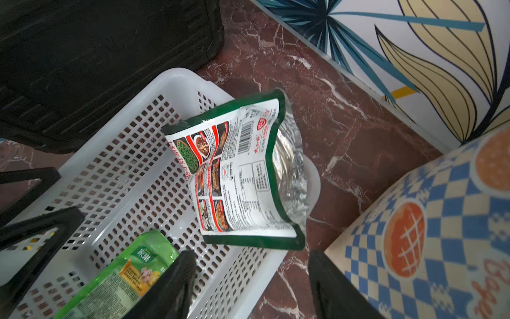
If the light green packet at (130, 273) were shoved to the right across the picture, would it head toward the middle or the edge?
The middle
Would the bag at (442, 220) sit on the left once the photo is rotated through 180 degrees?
Yes
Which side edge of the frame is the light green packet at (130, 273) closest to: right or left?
Left
